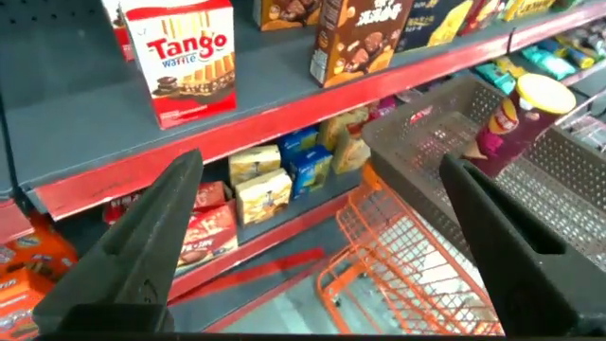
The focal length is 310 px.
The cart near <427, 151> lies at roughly 591 mm from the camera.
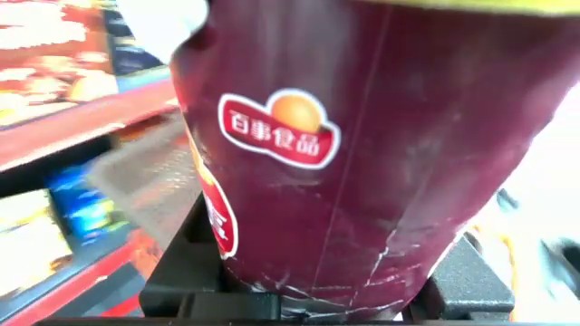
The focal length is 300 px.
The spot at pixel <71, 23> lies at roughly 334 mm from the camera.
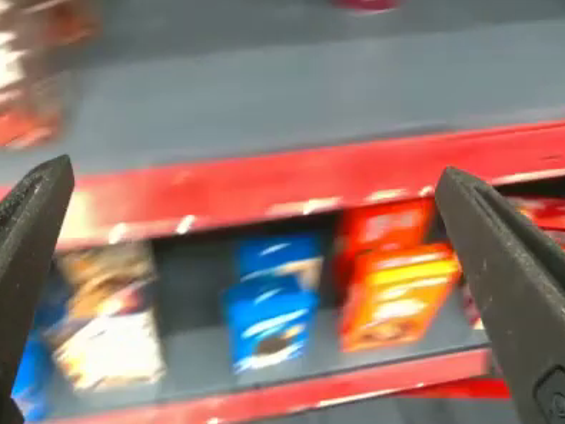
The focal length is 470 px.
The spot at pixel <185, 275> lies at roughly 677 mm from the camera.
